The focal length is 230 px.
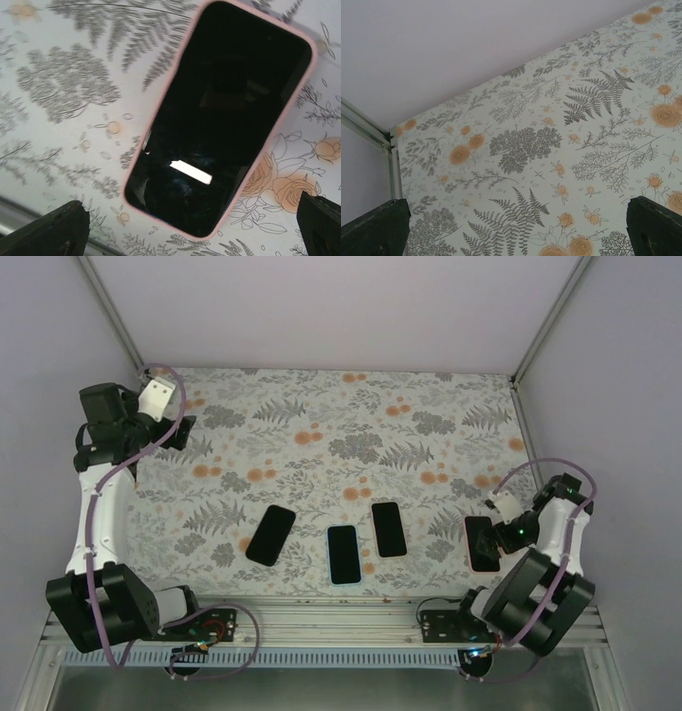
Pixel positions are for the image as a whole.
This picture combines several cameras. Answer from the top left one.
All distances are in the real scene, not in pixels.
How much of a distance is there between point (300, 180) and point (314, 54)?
84 millimetres

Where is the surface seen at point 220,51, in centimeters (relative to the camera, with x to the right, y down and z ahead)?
(2.9, -4.5, 13.2)

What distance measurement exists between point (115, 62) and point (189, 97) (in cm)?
5.7

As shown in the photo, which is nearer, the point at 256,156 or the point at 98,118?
the point at 256,156

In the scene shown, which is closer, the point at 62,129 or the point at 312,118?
the point at 312,118

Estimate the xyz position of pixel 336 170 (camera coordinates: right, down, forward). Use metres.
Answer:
(0.113, 0.029, 0.144)

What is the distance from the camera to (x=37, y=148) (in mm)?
186

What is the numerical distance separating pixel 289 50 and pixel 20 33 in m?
0.177

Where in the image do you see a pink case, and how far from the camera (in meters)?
(156, 115), 0.150 meters

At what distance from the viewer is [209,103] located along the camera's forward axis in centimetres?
14.0

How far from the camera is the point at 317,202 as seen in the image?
8.1 cm

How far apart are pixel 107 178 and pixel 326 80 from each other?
0.167m

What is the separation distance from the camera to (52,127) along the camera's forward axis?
0.586ft

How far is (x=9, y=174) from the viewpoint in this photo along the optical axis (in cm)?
19.6

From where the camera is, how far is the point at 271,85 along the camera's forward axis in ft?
0.427

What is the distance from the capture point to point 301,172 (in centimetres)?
14.9

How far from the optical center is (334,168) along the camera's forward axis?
0.144 metres

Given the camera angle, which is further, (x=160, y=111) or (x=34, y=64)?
(x=34, y=64)
